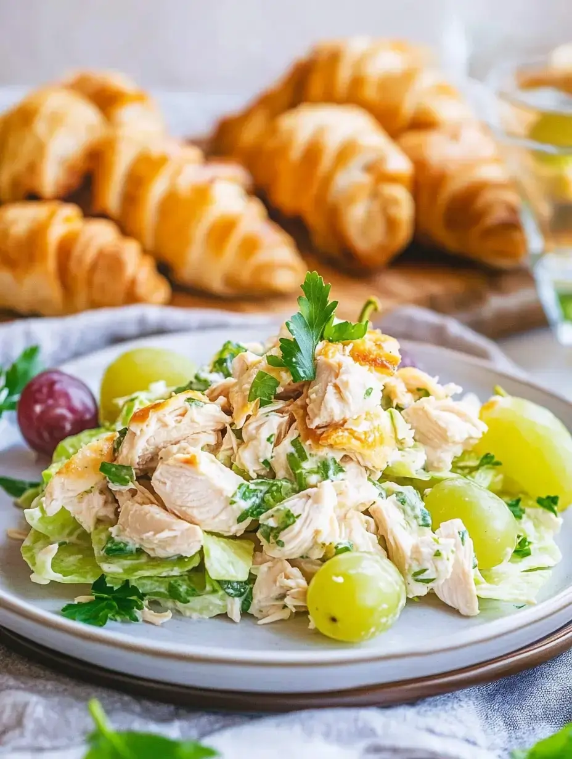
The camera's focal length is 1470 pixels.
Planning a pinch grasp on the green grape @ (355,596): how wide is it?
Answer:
About 0.9 inches
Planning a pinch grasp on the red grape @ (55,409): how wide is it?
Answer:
About 0.8 inches
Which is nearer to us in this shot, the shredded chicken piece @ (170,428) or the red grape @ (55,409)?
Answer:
The shredded chicken piece
